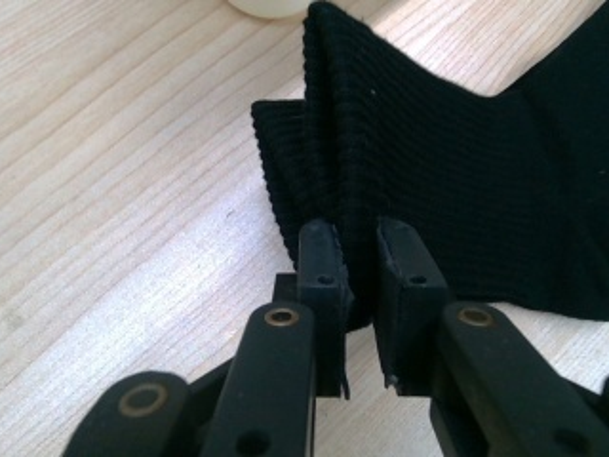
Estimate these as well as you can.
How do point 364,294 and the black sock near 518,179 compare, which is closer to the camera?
point 364,294
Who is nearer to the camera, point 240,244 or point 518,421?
point 518,421
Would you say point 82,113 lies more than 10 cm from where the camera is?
yes
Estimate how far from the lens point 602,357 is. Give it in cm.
15.5
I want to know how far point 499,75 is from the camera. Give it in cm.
17.6
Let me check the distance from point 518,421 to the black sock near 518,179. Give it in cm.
13.2
